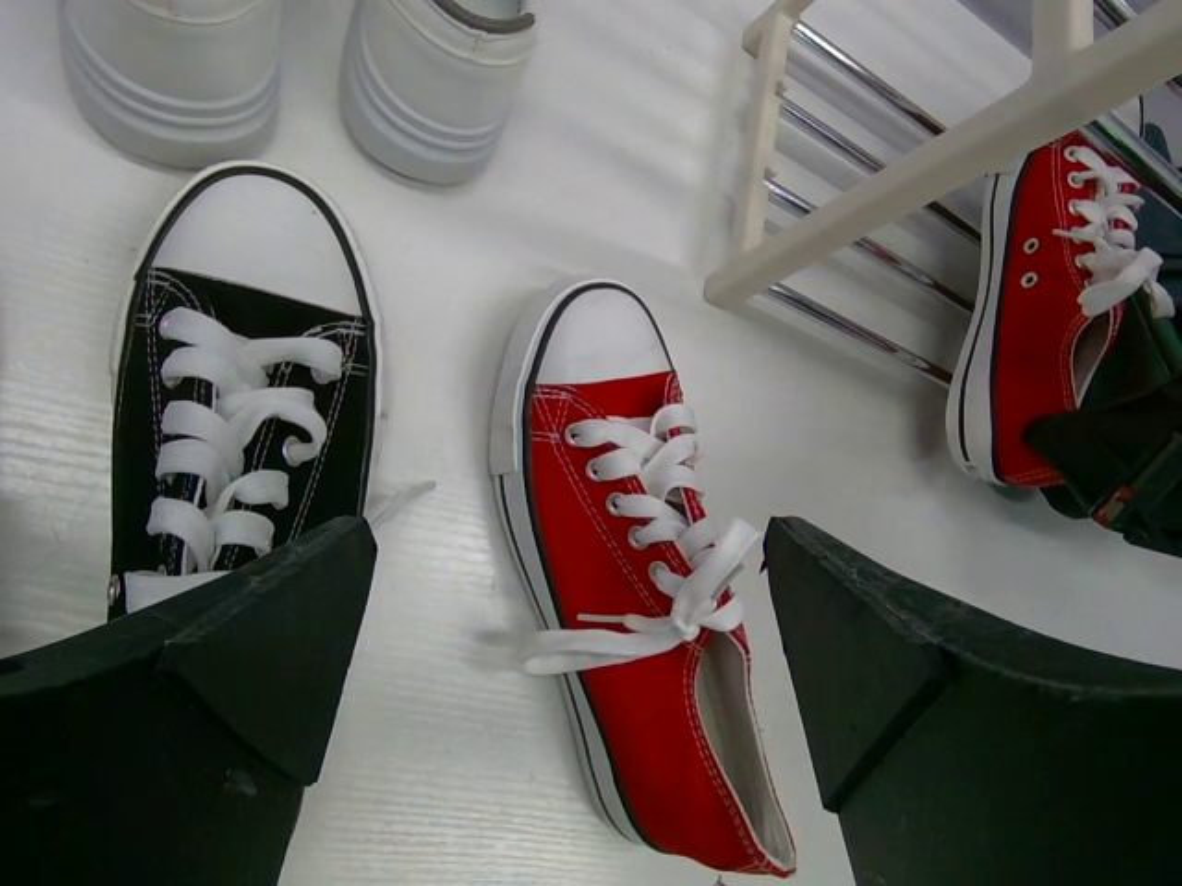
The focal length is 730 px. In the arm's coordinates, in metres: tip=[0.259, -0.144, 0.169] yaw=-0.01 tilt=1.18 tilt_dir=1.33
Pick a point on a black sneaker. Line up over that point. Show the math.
Black sneaker: at (248, 383)
Spot straight below the gripper: (386, 574)
Error right in the picture ≈ -0.060 m
Error up in the picture ≈ 0.054 m
Picture right, in the arm's axes = (cos(yaw), sin(yaw)) = (cos(-0.01), sin(-0.01)) = (1.000, -0.010)
Picture up, in the arm's axes = (-sin(yaw), cos(yaw)) = (0.010, 1.000)
Move = error right × picture right + error up × picture up = -0.060 × (1.000, -0.010) + 0.054 × (0.010, 1.000) = (-0.059, 0.055) m
Goal = tip + move = (0.259, -0.144) + (-0.059, 0.055) = (0.200, -0.089) m
Distance to move = √((-0.059)² + 0.055²) = 0.081 m
Lined up before moving (within 0.02 m)? 0.081 ≥ 0.02, so no
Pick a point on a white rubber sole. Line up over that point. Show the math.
White rubber sole: at (157, 128)
Spot straight below the gripper: (386, 574)
Error right in the picture ≈ -0.097 m
Error up in the picture ≈ 0.150 m
Picture right, in the arm's axes = (cos(yaw), sin(yaw)) = (cos(-0.01), sin(-0.01)) = (1.000, -0.010)
Picture up, in the arm's axes = (-sin(yaw), cos(yaw)) = (0.010, 1.000)
Move = error right × picture right + error up × picture up = -0.097 × (1.000, -0.010) + 0.150 × (0.010, 1.000) = (-0.096, 0.151) m
Goal = tip + move = (0.259, -0.144) + (-0.096, 0.151) = (0.163, 0.007) m
Distance to move = √((-0.096)² + 0.151²) = 0.179 m
Lined up before moving (within 0.02 m)? 0.179 ≥ 0.02, so no
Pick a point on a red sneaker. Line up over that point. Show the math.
Red sneaker: at (617, 545)
Spot straight below the gripper: (386, 574)
Error right in the picture ≈ 0.080 m
Error up in the picture ≈ 0.012 m
Picture right, in the arm's axes = (cos(yaw), sin(yaw)) = (cos(-0.01), sin(-0.01)) = (1.000, -0.010)
Picture up, in the arm's axes = (-sin(yaw), cos(yaw)) = (0.010, 1.000)
Move = error right × picture right + error up × picture up = 0.080 × (1.000, -0.010) + 0.012 × (0.010, 1.000) = (0.080, 0.011) m
Goal = tip + move = (0.259, -0.144) + (0.080, 0.011) = (0.339, -0.133) m
Distance to move = √(0.080² + 0.011²) = 0.081 m
Lined up before moving (within 0.02 m)? 0.081 ≥ 0.02, so no
